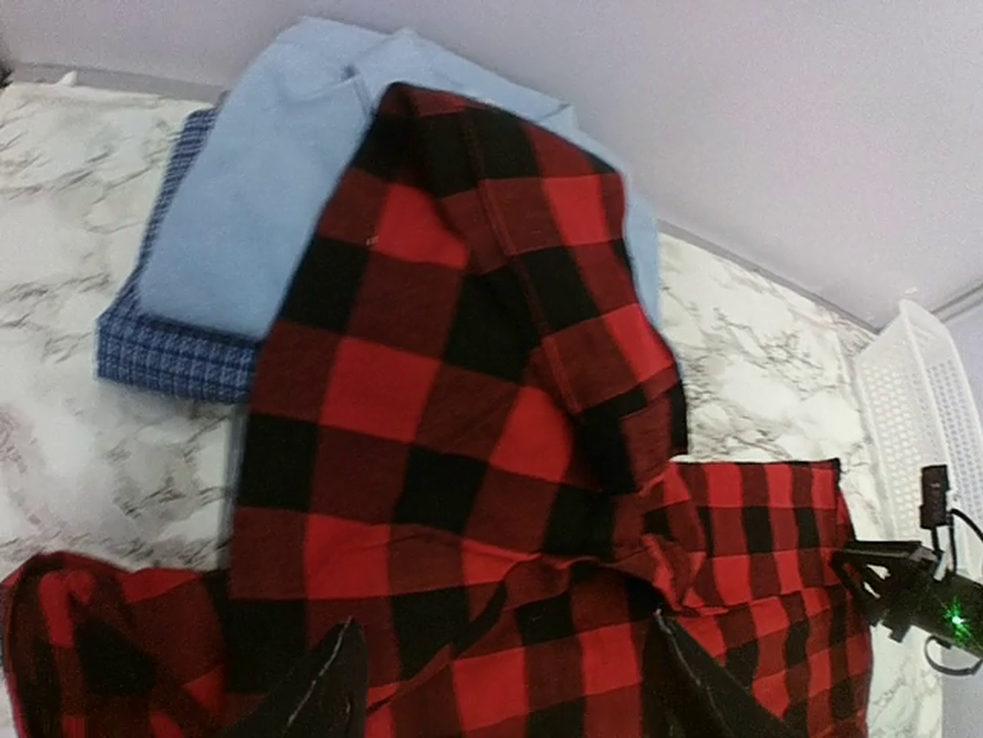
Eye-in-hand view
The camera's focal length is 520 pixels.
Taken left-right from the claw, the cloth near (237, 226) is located 4.3 inches left.
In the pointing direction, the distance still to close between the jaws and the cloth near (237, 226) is 5.3 inches.
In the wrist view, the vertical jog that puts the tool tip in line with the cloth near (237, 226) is 2.6 inches up.
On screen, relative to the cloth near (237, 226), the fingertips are lower.
